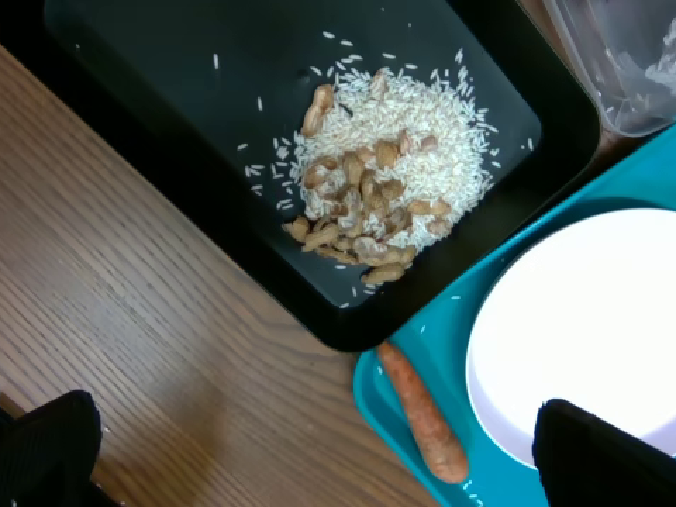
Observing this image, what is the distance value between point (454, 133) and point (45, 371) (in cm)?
30.2

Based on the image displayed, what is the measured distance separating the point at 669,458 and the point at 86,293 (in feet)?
0.981

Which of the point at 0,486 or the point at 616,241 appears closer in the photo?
the point at 0,486

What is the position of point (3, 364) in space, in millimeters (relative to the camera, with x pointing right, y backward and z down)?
(-223, -293, 74)

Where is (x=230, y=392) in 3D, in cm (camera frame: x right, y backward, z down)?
(-7.4, -31.0, 9.5)

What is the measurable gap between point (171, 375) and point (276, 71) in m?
0.206

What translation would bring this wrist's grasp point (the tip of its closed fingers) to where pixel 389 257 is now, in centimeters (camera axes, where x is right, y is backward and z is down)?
(3.6, -18.2, -3.2)

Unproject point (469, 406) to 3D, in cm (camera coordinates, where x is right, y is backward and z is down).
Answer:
(9.1, -31.9, 10.6)

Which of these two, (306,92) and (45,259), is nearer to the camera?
(306,92)

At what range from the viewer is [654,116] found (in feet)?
0.850

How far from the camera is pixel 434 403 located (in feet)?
0.976

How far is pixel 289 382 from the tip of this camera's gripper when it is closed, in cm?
22.4

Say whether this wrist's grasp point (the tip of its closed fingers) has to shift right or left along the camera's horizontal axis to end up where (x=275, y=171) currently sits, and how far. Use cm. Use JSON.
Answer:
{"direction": "left", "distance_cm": 3.2}

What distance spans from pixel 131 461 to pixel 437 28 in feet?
1.134

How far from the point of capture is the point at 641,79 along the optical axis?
249mm

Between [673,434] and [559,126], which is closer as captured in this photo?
[559,126]

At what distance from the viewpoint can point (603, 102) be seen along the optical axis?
261 millimetres

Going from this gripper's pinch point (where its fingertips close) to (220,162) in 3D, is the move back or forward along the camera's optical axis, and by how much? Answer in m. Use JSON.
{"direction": "forward", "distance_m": 0.167}

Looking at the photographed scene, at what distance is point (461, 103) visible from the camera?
10.24 inches

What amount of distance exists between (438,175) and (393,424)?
170 millimetres

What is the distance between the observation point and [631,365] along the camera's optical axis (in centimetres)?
31.5

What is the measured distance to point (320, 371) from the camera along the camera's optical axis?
30.9 cm

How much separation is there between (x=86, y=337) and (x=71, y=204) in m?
0.088

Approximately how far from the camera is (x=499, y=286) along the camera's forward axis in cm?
27.4

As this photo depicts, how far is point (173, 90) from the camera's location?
0.250m

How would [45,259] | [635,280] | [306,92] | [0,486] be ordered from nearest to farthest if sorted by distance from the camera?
1. [0,486]
2. [306,92]
3. [45,259]
4. [635,280]

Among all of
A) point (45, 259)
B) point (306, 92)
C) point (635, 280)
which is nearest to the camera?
point (306, 92)
